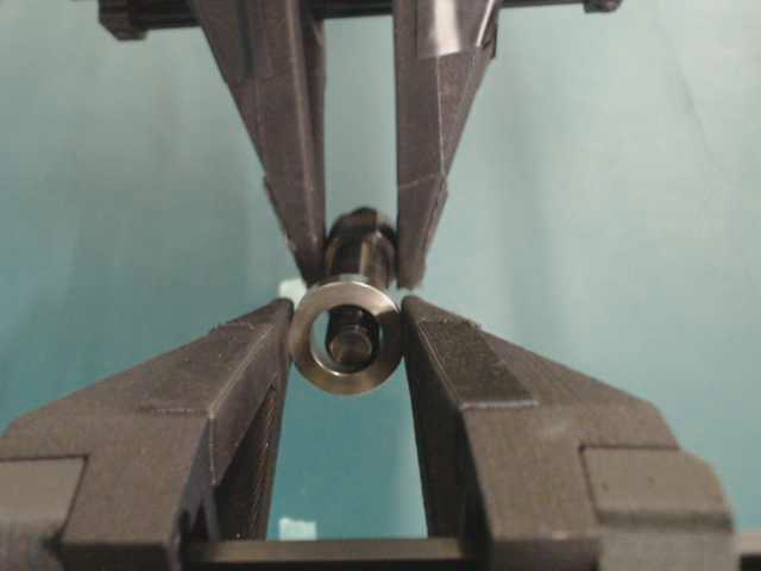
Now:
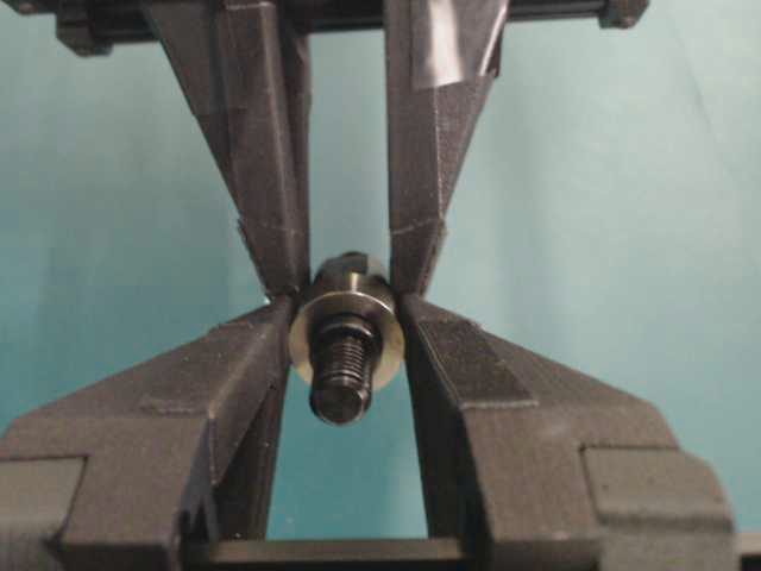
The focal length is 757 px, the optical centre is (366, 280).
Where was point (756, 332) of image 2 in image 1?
[751, 317]
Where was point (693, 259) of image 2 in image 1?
[688, 250]
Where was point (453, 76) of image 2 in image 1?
[453, 47]
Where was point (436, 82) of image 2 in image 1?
[438, 52]
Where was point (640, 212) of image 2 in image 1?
[636, 206]
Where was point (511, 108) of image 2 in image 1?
[510, 111]
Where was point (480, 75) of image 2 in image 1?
[477, 46]
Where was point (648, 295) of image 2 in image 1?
[645, 284]
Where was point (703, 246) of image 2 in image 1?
[697, 237]
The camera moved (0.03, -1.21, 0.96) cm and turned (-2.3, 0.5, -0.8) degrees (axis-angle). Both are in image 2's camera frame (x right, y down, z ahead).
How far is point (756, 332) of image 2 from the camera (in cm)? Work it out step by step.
Match in image 1: (751, 317)
Lens distortion: small
With the camera's turn undone = (751, 317) rotated by (2.3, -0.5, 0.8) degrees = (742, 292)
Parallax in y = 292 - 332 = -40 px
Pixels from centre = 292 - 280 = 12 px
Depth = (focal length * move down - pixels from centre * move ahead) / parallax = (757 * (-1.21) - 12 * 0.96) / (-40) = (-915.97 - 11.52) / (-40) = -927.49 / (-40) = 23.2 cm
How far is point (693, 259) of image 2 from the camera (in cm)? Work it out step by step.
Match in image 1: (688, 250)
Lens distortion: small
With the camera's turn undone = (688, 250) rotated by (2.3, -0.5, 0.8) degrees = (682, 224)
Parallax in y = 224 - 259 = -35 px
Pixels from centre = 224 - 280 = -56 px
Depth = (focal length * move down - pixels from centre * move ahead) / parallax = (757 * (-1.21) - (-56) * 0.96) / (-35) = (-915.97 - (-53.76)) / (-35) = -862.21 / (-35) = 24.6 cm
